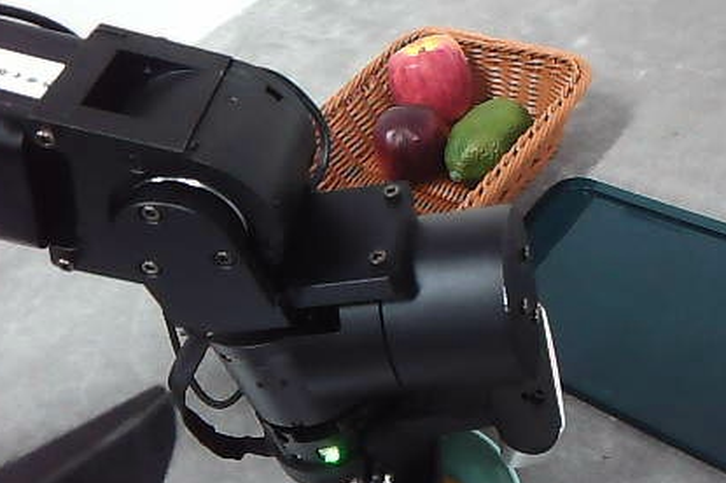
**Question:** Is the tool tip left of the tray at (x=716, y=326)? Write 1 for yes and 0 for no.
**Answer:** 1

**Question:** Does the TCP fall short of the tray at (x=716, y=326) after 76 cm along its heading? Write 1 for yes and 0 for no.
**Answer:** 0

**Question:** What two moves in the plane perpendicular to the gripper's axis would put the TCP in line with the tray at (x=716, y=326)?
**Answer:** right by 15.3 cm / down by 16.3 cm

